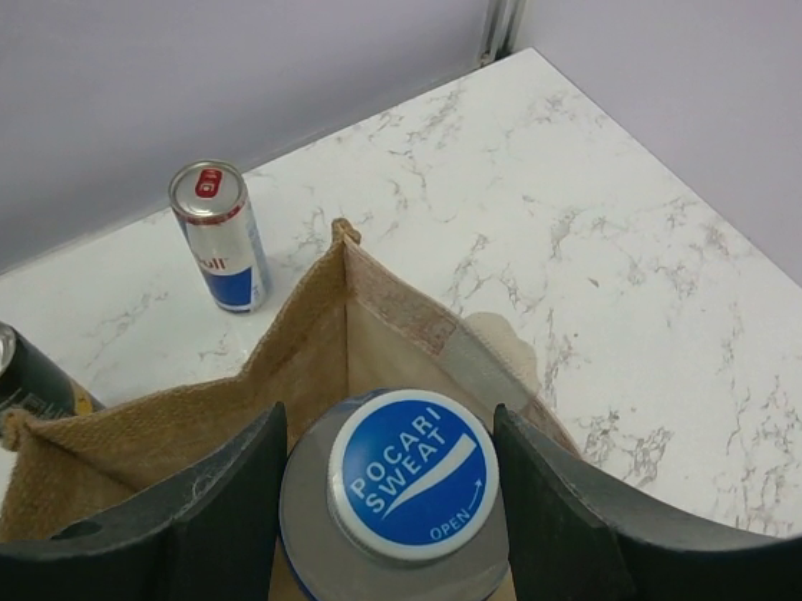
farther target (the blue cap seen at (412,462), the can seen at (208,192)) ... The can.
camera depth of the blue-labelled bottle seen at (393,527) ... 3.8 in.
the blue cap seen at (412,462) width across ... 1.2 in.
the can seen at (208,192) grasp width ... 1.9 in.
